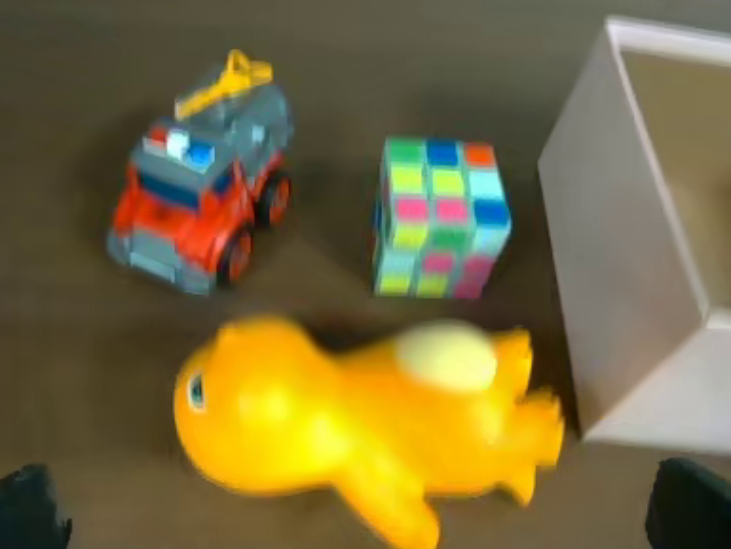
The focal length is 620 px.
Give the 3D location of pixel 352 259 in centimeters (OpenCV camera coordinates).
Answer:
(-0.7, -0.8, 33.3)

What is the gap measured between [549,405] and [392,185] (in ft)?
0.412

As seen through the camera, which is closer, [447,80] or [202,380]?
[202,380]

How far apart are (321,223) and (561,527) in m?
0.193

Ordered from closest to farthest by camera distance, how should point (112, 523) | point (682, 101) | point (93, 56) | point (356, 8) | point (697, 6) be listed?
point (112, 523) → point (682, 101) → point (93, 56) → point (356, 8) → point (697, 6)

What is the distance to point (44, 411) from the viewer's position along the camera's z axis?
262 millimetres

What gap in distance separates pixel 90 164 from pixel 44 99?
6.6cm

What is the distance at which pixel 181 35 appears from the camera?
0.433m

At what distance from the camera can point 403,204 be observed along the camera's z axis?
0.932 ft

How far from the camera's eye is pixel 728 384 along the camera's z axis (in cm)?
23.3

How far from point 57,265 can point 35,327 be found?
0.120 feet

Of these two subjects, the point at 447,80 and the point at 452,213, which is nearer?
the point at 452,213

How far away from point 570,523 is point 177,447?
0.170 meters

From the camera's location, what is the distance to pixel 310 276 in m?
0.322

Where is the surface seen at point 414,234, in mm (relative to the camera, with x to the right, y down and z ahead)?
(23, -18, 284)

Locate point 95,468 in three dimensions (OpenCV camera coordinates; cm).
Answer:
(-11.0, 7.9, 25.0)

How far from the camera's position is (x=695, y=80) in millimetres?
333

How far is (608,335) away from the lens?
0.272 metres

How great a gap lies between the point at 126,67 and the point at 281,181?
16.5 centimetres

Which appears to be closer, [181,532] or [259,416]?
[259,416]

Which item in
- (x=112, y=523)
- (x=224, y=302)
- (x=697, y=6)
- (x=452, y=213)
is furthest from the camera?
(x=697, y=6)

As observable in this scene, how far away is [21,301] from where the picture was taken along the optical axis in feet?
0.958

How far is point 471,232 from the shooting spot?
284mm
